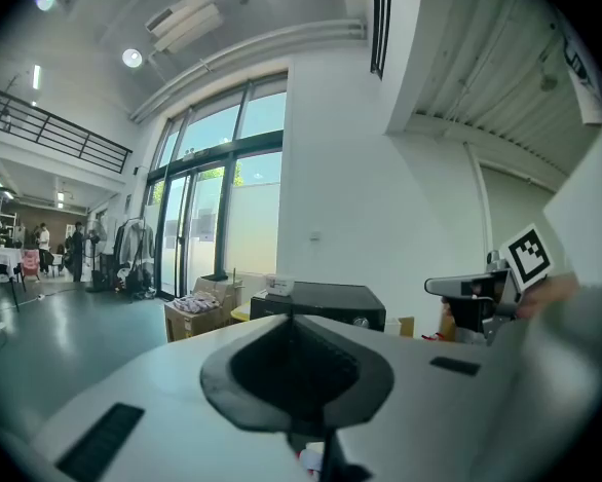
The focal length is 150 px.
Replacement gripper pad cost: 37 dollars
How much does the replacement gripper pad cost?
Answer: The replacement gripper pad costs 37 dollars.
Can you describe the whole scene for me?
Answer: This is a wide, distorted view of a large room with white walls, a smooth floor and tall dark-framed windows. A white surface fills the foreground, with a dark gripper part in the middle and a hand-held device on the right. Clothes hang on a rack near the windows, and people stand in the background on the left.
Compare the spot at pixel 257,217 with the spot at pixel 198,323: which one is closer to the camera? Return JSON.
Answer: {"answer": "spot at pixel 198,323"}
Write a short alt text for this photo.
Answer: A fisheye view across a white tabletop into a bright, high-ceilinged room with tall windows.
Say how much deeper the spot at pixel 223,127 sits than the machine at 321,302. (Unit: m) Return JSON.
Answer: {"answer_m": 1.75}
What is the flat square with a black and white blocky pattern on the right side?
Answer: A printed fiducial marker
